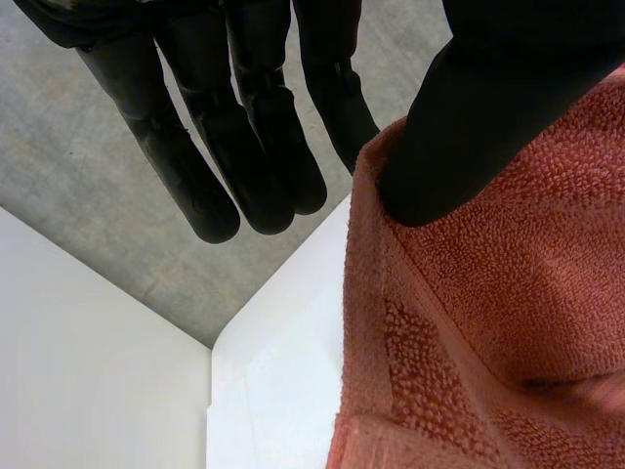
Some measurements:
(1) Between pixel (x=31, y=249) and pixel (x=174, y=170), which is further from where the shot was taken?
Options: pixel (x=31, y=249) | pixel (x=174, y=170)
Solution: pixel (x=31, y=249)
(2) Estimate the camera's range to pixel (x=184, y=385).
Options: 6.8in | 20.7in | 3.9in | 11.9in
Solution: 20.7in
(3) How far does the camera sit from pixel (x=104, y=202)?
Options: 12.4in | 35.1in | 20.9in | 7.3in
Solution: 20.9in
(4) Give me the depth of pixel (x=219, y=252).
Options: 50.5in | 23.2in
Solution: 23.2in
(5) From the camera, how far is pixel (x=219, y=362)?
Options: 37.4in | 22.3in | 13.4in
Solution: 22.3in
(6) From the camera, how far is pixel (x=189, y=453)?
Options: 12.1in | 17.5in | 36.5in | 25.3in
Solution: 17.5in
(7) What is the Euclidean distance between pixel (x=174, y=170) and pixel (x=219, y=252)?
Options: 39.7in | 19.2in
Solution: 19.2in
